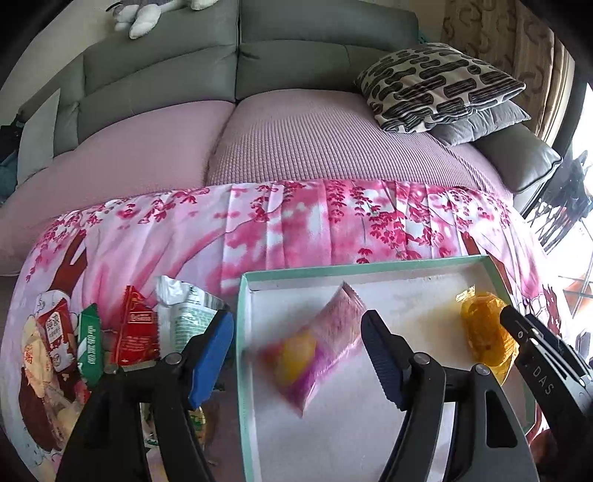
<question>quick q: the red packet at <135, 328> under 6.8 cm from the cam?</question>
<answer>No</answer>
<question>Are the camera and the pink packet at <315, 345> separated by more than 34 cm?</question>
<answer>No</answer>
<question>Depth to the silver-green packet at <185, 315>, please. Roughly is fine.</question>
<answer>Roughly 14 cm</answer>
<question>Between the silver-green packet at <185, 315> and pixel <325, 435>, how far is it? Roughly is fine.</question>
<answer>Roughly 14 cm</answer>
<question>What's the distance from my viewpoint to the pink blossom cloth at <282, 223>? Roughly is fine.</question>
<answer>Roughly 26 cm</answer>
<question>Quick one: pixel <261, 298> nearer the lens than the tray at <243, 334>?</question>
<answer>No</answer>
